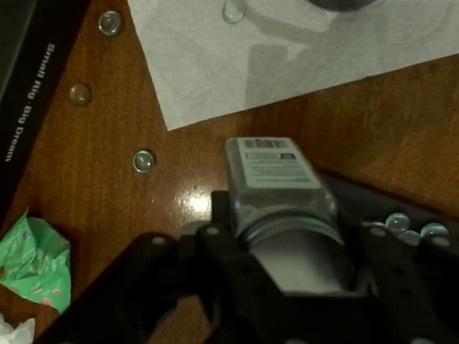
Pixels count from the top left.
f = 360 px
the green packet at x=26, y=264 width across - 7cm
